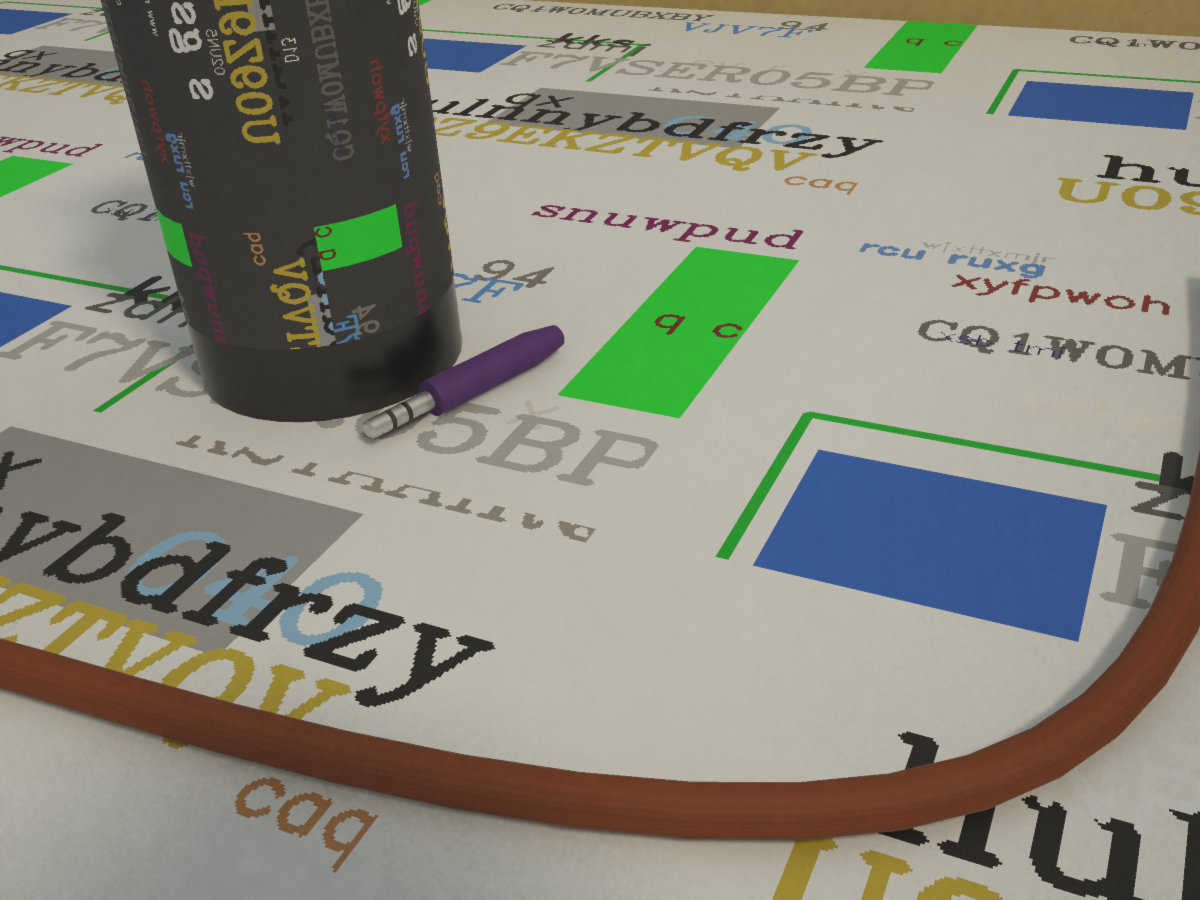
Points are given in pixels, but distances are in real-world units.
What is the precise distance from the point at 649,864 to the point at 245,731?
0.171 ft

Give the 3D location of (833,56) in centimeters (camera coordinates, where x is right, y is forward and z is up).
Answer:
(7.6, 40.0, 12.7)

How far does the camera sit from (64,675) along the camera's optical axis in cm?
16.1

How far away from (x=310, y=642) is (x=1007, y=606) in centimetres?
9.7

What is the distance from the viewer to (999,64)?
38.2cm

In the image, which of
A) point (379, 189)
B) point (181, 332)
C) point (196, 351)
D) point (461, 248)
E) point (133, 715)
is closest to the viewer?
point (133, 715)

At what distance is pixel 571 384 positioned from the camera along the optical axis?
9.05 inches

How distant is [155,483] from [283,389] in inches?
1.08

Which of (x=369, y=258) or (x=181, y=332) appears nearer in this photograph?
(x=369, y=258)

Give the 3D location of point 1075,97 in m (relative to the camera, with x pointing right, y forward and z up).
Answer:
(0.136, 0.352, 0.101)

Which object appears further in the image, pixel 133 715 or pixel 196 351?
pixel 196 351

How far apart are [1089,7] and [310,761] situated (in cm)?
37.0

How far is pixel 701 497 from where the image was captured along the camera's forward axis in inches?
7.76

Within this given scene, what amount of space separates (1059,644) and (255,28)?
0.479ft

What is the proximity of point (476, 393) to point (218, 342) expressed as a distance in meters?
0.047

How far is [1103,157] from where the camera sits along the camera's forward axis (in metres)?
0.311

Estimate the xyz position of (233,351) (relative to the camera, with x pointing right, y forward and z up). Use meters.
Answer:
(-0.065, 0.219, 0.017)

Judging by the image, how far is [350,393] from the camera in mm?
222

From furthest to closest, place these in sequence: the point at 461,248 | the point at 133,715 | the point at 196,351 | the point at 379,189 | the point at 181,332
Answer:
the point at 461,248 → the point at 181,332 → the point at 196,351 → the point at 379,189 → the point at 133,715

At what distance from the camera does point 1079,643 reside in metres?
0.164

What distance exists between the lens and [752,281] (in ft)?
0.861

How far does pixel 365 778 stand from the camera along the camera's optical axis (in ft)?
0.479

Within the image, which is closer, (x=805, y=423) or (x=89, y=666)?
(x=89, y=666)
